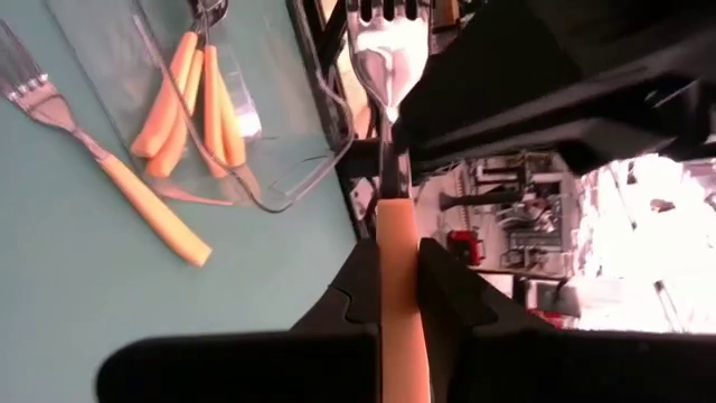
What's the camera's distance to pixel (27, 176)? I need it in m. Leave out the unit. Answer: 0.213
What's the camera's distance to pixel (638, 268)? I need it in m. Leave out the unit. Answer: 3.288
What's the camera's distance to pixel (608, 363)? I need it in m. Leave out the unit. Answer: 0.036
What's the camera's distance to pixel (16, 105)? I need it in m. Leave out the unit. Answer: 0.210
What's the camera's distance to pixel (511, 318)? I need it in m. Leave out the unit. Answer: 0.063
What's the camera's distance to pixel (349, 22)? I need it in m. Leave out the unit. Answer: 0.111
